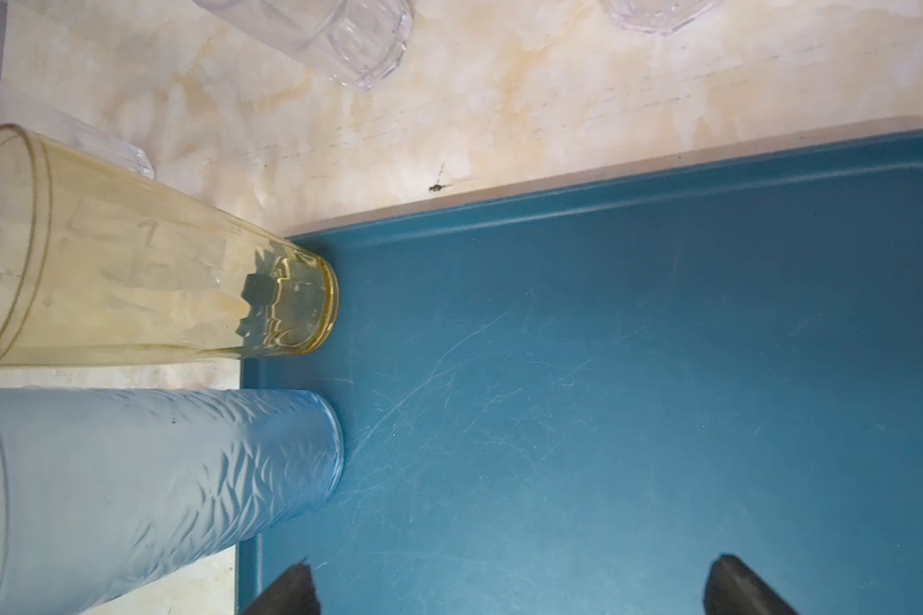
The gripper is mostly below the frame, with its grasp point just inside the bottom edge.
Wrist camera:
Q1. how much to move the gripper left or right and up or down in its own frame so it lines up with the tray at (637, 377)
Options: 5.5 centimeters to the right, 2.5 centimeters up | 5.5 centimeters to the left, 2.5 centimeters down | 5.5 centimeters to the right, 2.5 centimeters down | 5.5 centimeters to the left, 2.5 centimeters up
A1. 5.5 centimeters to the right, 2.5 centimeters down

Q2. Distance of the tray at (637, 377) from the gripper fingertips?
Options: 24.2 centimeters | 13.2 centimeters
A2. 13.2 centimeters

